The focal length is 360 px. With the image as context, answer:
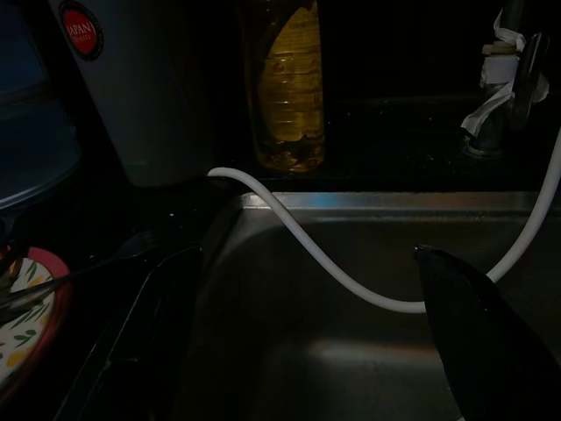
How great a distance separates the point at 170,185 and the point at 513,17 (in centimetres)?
36.5

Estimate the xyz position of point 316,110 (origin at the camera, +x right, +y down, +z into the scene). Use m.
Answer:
(0.042, -0.100, 0.385)

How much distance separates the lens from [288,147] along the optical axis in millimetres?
407

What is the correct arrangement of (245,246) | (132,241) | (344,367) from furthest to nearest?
1. (344,367)
2. (245,246)
3. (132,241)

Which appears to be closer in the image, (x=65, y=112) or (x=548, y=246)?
(x=548, y=246)

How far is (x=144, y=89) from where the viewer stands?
348 millimetres

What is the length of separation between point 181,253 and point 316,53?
314 millimetres

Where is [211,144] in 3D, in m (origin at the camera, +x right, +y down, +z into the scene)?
(-0.076, -0.069, 0.414)

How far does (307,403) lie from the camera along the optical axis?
0.401 metres

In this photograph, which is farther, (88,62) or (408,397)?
(408,397)

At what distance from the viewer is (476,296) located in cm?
7.8

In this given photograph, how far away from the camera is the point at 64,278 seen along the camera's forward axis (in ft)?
0.809

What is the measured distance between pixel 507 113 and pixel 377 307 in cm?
23.3

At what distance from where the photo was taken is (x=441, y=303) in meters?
0.093

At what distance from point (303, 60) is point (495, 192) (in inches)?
9.07

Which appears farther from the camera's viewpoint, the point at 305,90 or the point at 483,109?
the point at 305,90

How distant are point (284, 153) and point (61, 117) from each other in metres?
0.286

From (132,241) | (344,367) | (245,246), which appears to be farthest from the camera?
(344,367)

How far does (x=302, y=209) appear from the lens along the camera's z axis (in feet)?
1.250

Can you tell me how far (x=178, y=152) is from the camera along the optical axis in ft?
1.264

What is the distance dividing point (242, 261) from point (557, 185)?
0.962ft

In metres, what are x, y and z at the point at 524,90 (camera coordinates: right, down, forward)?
(0.202, -0.092, 0.290)

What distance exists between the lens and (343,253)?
38.3 cm
